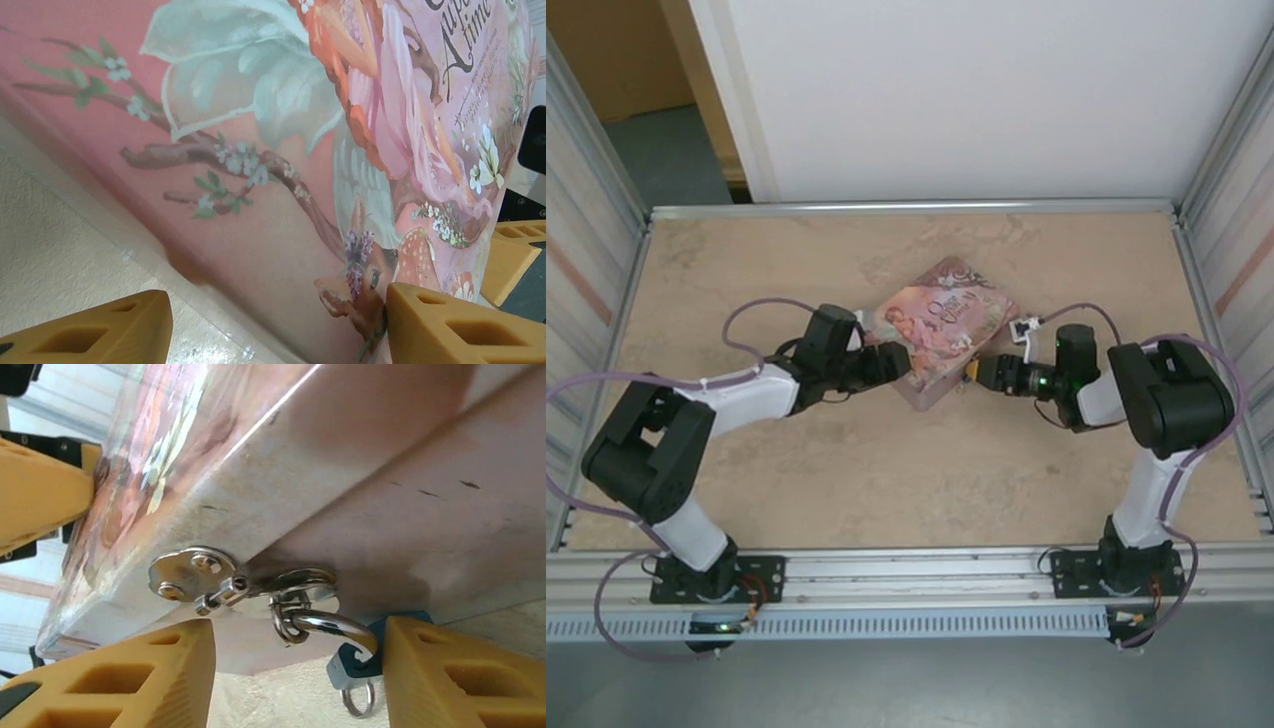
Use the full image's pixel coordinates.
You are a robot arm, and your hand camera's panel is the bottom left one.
Q1. How far off is the small blue padlock at (357, 665) from the hand's fingertips? Give it in cm. A rough figure will do. Leave out the unit.
A1. 2

Q2. Does the round hasp plate at (188, 571) lie on the left-hand or right-hand side of the gripper?
A2. left

